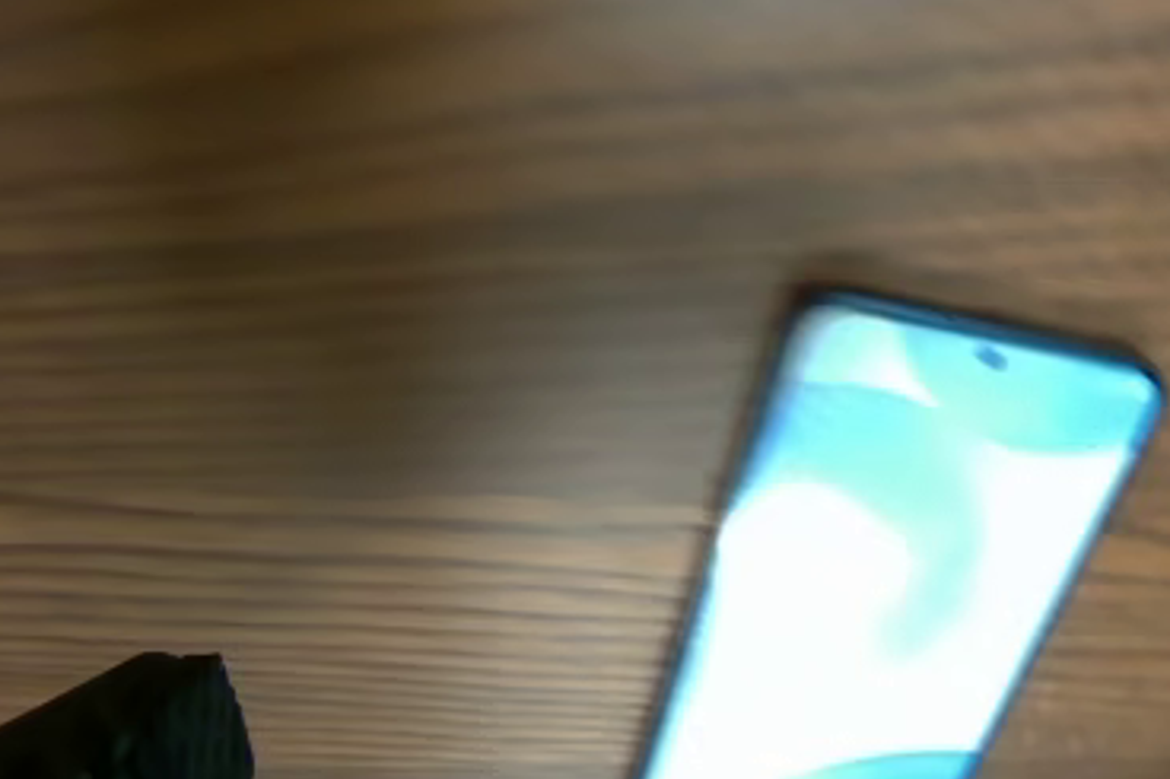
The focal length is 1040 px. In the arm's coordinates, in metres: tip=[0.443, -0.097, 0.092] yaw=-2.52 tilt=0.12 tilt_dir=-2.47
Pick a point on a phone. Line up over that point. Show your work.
Phone: at (910, 602)
Spot straight below the gripper: (635, 294)
Offset right in the picture: about 0.055 m
Offset up in the picture: about -0.068 m
Picture right, in the arm's axes = (cos(yaw), sin(yaw)) = (cos(-2.52), sin(-2.52)) = (-0.813, -0.582)
Picture up, in the arm's axes = (-sin(yaw), cos(yaw)) = (0.582, -0.813)
Move = offset right * picture right + offset up * picture up = 0.055 * (-0.813, -0.582) + (-0.068) * (0.582, -0.813) = (-0.084, 0.023) m
New position = tip + move = (0.443, -0.097) + (-0.084, 0.023) = (0.359, -0.074) m
Length of the move = sqrt((-0.084)^2 + 0.023^2) = 0.087 m
Lined up to begin with (within 0.02 m)? 0.087 >= 0.02, so no
